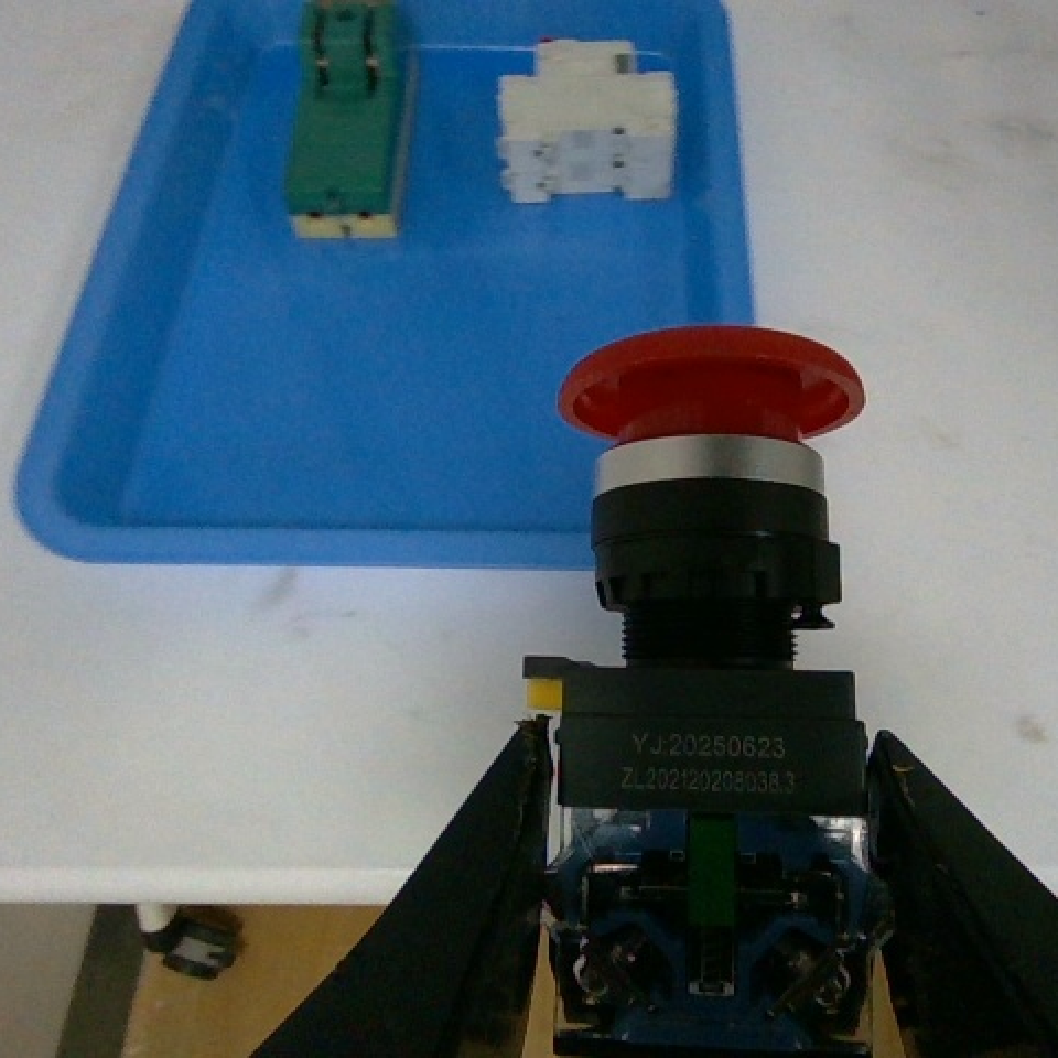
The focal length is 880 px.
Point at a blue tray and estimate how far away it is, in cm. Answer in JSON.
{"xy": [270, 395], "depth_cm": 36.4}
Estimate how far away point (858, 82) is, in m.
0.469
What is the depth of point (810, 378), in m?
0.096
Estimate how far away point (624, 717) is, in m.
0.085
